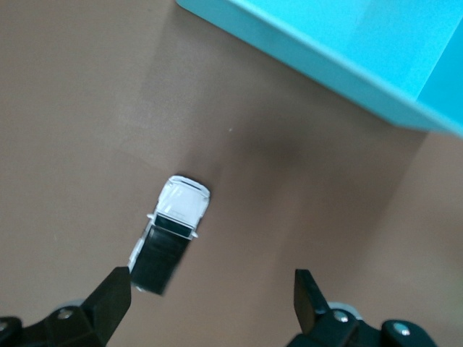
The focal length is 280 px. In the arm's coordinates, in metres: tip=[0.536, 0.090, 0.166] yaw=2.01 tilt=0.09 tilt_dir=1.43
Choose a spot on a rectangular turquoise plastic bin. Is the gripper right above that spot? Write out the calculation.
Rectangular turquoise plastic bin: at (389, 54)
Going straight down, the gripper lands at: (211, 200)
Offset right in the image ≈ 0.211 m
Offset up in the image ≈ 0.167 m
Image right, in the arm's axes = (cos(yaw), sin(yaw)) = (cos(2.01), sin(2.01)) = (-0.425, 0.905)
Image up, in the arm's axes = (-sin(yaw), cos(yaw)) = (-0.905, -0.425)
Move = offset right × image right + offset up × image up = 0.211 × (-0.425, 0.905) + 0.167 × (-0.905, -0.425) = (-0.241, 0.120) m
Target = tip + move = (0.536, 0.090) + (-0.241, 0.120) = (0.295, 0.210) m
Length of the move = √((-0.241)² + 0.120²) = 0.269 m
Lined up (within 0.02 m)? 0.269 ≥ 0.02, so no
